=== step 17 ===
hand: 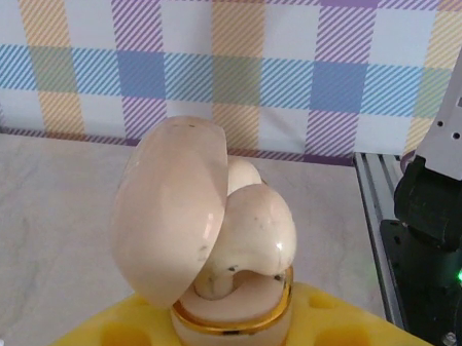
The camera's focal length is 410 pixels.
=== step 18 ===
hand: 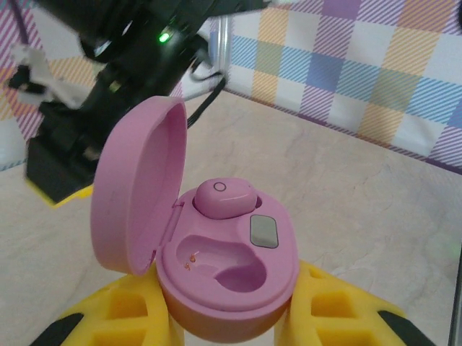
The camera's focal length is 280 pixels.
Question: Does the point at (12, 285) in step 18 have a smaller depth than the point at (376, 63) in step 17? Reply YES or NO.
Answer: YES

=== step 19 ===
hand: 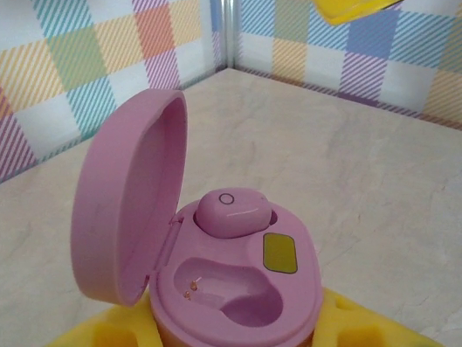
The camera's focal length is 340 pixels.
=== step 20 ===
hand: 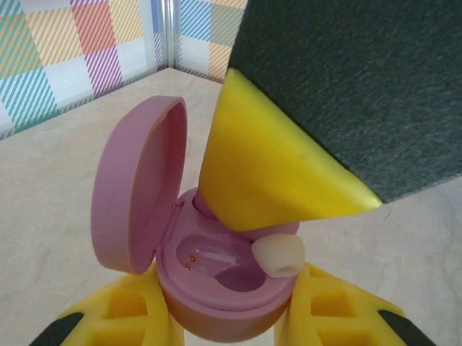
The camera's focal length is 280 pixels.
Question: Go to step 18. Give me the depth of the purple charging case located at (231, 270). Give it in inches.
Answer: ~3.1 inches

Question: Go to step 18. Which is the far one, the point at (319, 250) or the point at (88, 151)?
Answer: the point at (319, 250)

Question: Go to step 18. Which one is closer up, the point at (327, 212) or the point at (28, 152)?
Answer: the point at (28, 152)

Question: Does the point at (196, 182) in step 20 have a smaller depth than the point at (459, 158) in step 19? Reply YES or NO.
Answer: YES

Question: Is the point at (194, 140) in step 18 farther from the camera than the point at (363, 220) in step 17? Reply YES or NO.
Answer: YES

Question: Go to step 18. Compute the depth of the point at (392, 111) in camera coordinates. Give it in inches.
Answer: ~27.2 inches

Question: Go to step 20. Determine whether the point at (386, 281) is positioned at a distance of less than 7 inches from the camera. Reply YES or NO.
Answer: NO

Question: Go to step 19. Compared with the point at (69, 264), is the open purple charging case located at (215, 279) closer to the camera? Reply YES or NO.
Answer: YES

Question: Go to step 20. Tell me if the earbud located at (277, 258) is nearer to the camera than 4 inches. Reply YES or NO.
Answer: YES

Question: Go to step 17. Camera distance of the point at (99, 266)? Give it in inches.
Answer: ~18.6 inches

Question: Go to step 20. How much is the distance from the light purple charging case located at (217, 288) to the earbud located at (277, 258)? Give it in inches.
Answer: ~0.7 inches

